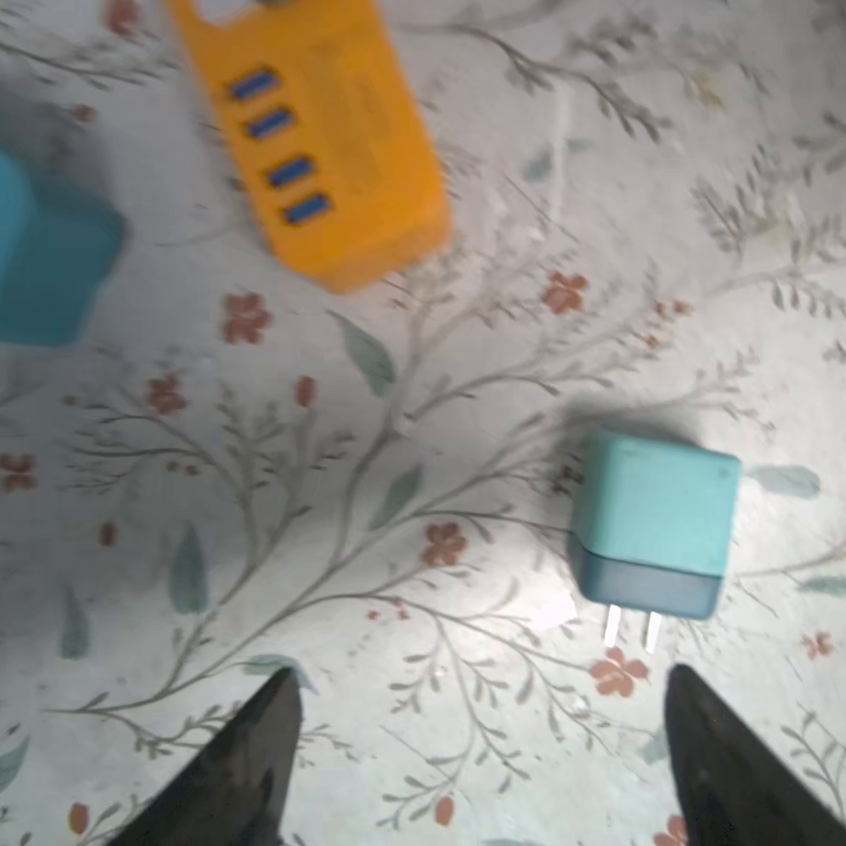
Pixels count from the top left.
Suppose someone exchanges the positions of the orange strip and the teal plug; where would the orange strip sit relative to the teal plug in the photo, right or left?

Right

Cutting a strip off one side of this photo to lose the orange strip but keep the teal plug, which side should I cut, left or right?

Left

Plotting raw top-origin pixel (x, y) centers on a standard y-up chart, which point sits nearer the chart's bottom, the teal plug or the orange strip?

The orange strip

